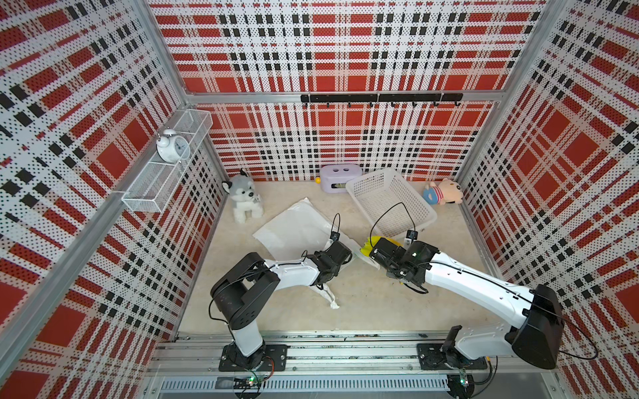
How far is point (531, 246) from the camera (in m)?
0.827
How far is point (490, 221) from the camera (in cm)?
104.4
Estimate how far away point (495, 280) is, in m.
0.463
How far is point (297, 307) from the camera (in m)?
0.851
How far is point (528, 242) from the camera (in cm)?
83.6
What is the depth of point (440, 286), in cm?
51.9
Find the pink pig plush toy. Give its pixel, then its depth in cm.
(446, 191), 110.5 cm
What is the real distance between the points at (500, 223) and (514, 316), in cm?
67.3
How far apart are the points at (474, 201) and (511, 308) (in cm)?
84.1
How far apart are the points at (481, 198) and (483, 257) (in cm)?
27.3
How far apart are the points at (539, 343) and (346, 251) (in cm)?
46.2
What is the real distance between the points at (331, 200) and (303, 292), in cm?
44.5
